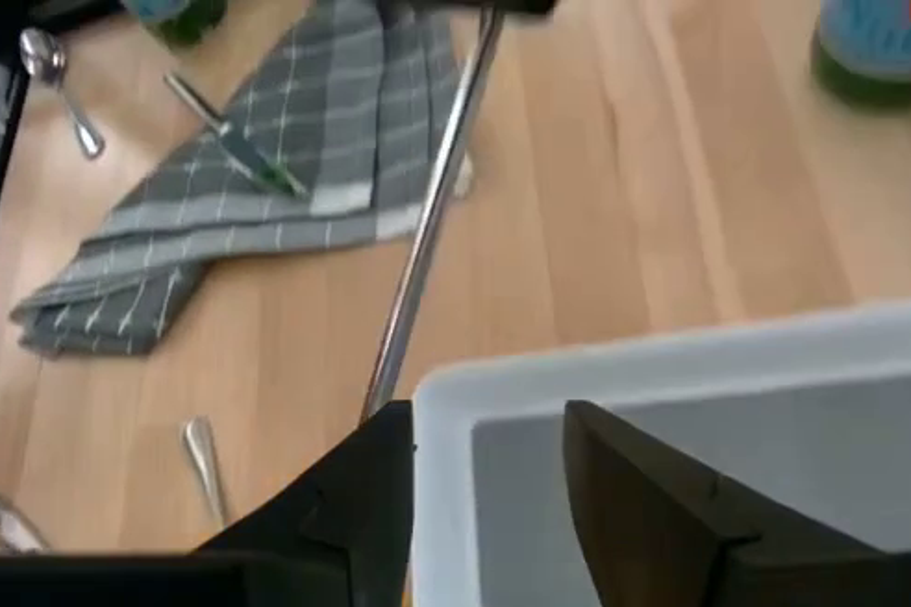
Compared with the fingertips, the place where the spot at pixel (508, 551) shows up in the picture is lower.
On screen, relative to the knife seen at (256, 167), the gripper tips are lower.
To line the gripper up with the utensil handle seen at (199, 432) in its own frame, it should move 15.8cm left and 13.5cm down.
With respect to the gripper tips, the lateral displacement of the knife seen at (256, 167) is 13.3cm left.
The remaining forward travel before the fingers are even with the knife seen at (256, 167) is 33.8cm.
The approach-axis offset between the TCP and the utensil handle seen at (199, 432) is 24.2cm.
